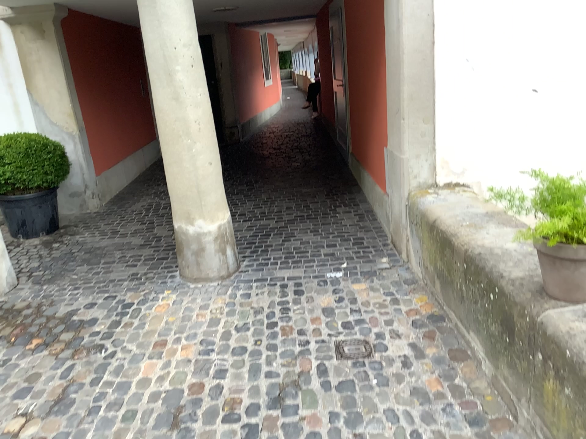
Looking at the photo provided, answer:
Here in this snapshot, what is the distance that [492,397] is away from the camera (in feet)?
7.02

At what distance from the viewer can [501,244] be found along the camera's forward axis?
97.6 inches

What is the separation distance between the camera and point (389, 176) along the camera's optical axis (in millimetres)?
3619

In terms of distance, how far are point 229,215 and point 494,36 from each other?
2111 mm

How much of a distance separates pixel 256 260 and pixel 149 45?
1.83 metres

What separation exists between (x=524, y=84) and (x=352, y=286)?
68.2 inches

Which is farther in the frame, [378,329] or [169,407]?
[378,329]

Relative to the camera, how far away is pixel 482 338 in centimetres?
220

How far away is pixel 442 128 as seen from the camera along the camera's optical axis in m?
3.20

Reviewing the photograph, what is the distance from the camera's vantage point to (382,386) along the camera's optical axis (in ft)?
7.83

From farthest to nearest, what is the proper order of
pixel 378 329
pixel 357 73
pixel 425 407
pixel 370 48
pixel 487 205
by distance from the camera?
pixel 357 73 > pixel 370 48 > pixel 487 205 > pixel 378 329 > pixel 425 407

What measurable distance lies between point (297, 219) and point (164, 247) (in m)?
1.32

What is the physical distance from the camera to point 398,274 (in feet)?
11.6

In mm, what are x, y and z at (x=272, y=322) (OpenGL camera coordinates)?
(-97, -645, -3049)

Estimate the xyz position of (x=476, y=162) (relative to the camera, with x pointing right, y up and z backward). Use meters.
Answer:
(1.26, 0.39, -3.26)

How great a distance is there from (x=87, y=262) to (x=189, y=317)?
1579mm

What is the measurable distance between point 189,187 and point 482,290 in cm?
198

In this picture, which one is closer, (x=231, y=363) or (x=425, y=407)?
(x=425, y=407)

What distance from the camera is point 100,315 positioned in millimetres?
3297

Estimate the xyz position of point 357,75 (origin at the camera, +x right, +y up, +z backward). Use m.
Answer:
(0.71, 1.47, -4.96)

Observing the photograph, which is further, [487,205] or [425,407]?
[487,205]

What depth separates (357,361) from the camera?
260 cm

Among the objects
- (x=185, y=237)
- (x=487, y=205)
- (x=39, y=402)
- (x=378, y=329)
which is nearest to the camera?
(x=39, y=402)
